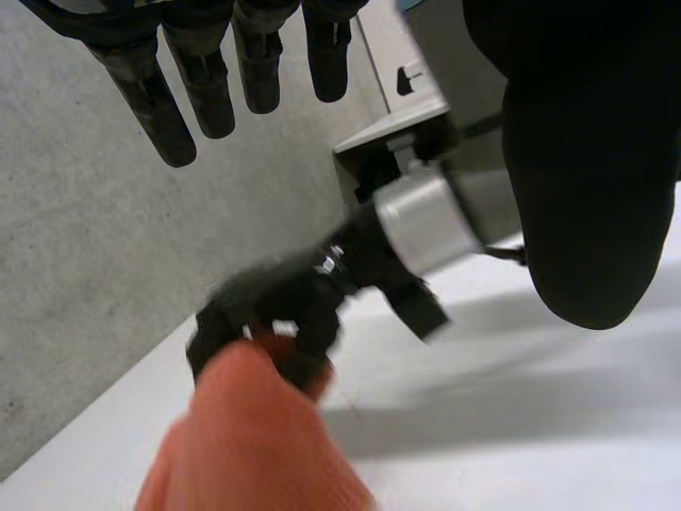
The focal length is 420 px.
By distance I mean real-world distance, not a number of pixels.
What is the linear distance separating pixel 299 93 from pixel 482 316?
53.75 inches

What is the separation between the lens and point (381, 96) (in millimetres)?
2574

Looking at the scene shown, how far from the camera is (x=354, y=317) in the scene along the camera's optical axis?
0.584 meters

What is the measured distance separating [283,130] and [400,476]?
128.4cm

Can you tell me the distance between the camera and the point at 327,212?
159.8 centimetres

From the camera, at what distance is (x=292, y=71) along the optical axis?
158.0cm

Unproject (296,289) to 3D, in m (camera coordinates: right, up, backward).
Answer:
(-0.031, -0.021, -0.288)

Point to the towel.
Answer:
[255,446]

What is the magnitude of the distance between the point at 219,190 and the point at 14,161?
0.467 meters

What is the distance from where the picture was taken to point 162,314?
0.839 meters

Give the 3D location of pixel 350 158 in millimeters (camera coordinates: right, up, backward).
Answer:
(41, 466, -1927)

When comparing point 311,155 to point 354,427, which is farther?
point 311,155

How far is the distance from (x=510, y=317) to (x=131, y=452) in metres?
0.462

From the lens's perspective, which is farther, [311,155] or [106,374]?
[311,155]

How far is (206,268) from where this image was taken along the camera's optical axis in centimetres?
97.7

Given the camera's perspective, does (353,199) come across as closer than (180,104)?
No

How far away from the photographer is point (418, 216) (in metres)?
0.277

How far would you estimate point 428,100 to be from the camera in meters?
1.939
